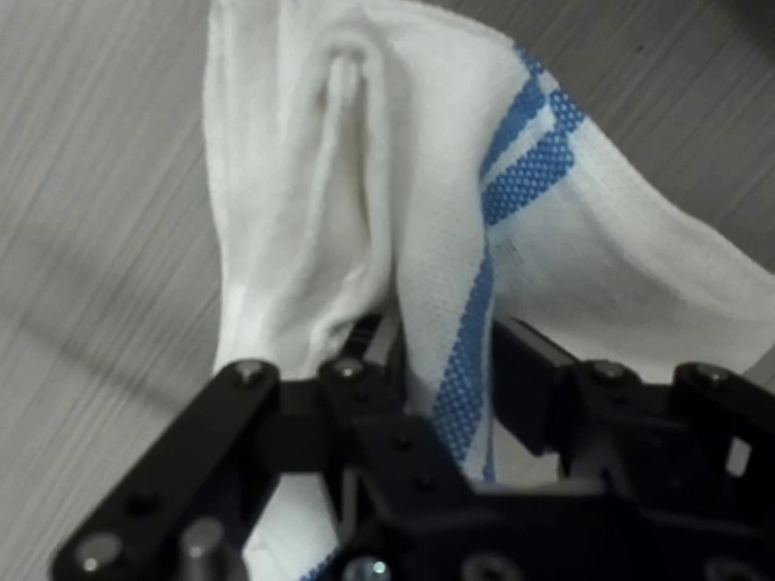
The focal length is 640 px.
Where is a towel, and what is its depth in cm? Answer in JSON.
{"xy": [426, 190], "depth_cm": 13.5}
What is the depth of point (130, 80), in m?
0.150
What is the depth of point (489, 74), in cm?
13.2
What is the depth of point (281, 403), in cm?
11.5
